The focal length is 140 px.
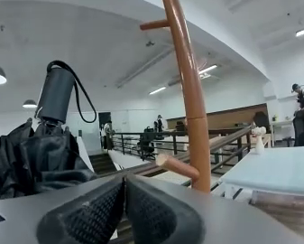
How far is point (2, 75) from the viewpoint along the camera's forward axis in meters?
1.327

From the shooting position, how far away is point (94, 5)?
0.791 m

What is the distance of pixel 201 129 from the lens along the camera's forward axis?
0.232m

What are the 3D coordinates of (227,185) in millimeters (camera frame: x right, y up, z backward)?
(612, -506, -1035)

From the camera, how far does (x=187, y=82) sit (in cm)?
23.5

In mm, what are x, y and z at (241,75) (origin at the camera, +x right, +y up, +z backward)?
(3513, 1685, -4803)

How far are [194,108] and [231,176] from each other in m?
1.093

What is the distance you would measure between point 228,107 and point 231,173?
506.0cm

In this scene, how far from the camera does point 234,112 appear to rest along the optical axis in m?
5.241

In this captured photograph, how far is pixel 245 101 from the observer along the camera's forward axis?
4.833 metres

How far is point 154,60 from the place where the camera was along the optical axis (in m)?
4.401

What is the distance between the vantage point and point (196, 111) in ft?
0.764

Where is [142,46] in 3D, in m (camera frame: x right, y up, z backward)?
(-0.229, 2.179, -3.604)

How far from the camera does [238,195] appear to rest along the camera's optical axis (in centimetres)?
169.6

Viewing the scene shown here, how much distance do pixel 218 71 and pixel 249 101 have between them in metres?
1.693

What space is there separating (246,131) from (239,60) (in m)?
1.372

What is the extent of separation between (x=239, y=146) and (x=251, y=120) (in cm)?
352.0

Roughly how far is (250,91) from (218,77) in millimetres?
1425
